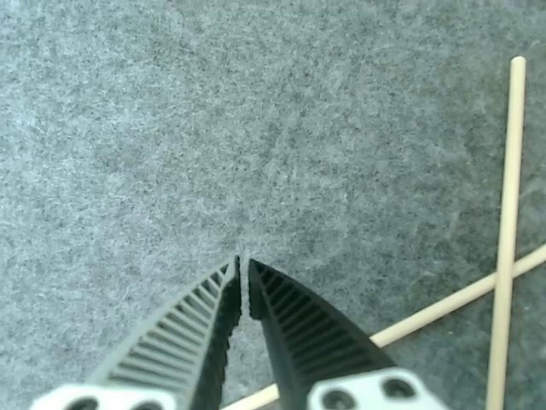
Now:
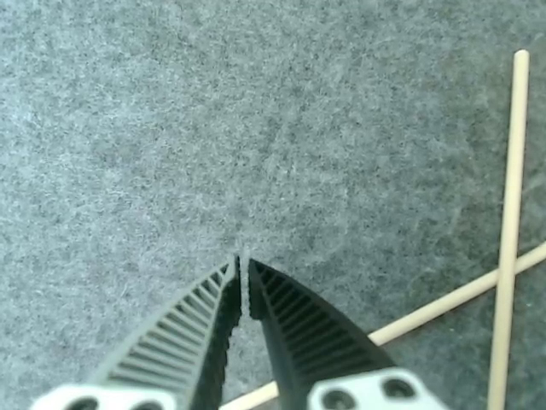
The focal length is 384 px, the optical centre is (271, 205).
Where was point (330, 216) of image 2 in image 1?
[330, 220]
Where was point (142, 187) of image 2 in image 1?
[144, 191]
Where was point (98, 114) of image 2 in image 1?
[101, 119]
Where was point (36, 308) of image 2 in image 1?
[38, 311]
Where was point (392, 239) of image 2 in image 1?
[391, 243]
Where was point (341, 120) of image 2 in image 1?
[341, 125]
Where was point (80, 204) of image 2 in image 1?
[83, 208]
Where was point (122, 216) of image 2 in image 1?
[124, 220]
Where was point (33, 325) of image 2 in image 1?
[36, 328]
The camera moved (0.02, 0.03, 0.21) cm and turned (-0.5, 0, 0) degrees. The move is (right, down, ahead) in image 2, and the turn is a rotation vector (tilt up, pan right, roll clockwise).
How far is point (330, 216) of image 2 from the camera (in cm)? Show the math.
Match in image 1: (330, 220)
Lens distortion: small
Corrected for the turn = (330, 220) rotated by (0.5, 0, 0) degrees = (330, 217)
Parallax in y = 217 - 216 = 1 px, too small to triangulate
Estimated depth ≈ 16.7 cm
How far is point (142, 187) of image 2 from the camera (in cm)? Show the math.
Match in image 1: (144, 191)
Lens distortion: small
Corrected for the turn = (144, 191) rotated by (0.5, 0, 0) degrees = (144, 188)
Parallax in x = 144 - 142 = 2 px, too small to triangulate
Estimated depth ≈ 17.0 cm
